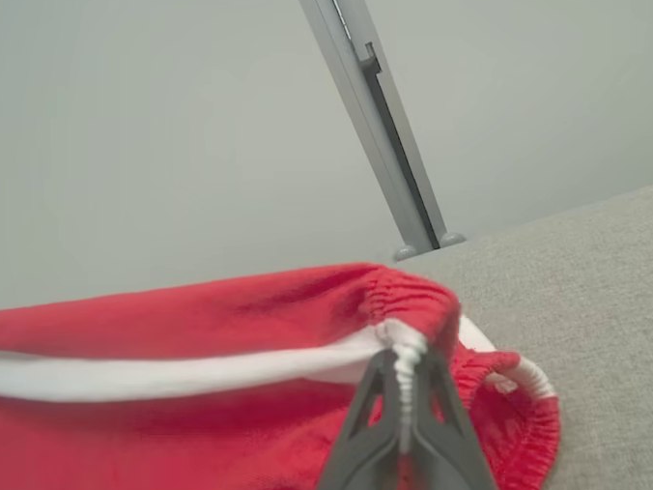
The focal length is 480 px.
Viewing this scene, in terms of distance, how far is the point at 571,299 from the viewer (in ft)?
0.75

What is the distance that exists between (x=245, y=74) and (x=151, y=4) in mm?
133

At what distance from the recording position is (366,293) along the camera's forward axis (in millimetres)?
125

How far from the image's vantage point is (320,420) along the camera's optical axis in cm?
14.2

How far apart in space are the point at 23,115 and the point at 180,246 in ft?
0.89

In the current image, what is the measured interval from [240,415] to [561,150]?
0.59 meters

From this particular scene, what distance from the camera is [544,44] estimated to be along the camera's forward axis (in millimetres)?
563

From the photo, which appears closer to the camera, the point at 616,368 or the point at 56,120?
the point at 616,368

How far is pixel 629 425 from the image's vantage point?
147mm

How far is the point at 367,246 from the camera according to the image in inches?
28.84

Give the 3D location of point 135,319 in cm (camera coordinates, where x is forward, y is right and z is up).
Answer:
(17.4, -6.5, -2.6)

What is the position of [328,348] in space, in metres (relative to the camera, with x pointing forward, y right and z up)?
(0.131, 0.000, -0.028)

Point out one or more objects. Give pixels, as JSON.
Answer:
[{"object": "gathered waistband", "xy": [407, 302]}]

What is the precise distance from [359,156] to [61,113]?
422 millimetres

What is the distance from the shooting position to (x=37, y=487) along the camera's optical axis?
0.20 metres

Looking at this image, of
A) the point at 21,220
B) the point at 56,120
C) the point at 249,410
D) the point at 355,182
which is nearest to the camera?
the point at 249,410

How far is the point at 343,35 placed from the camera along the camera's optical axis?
0.63m

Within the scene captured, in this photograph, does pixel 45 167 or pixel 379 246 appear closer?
pixel 379 246
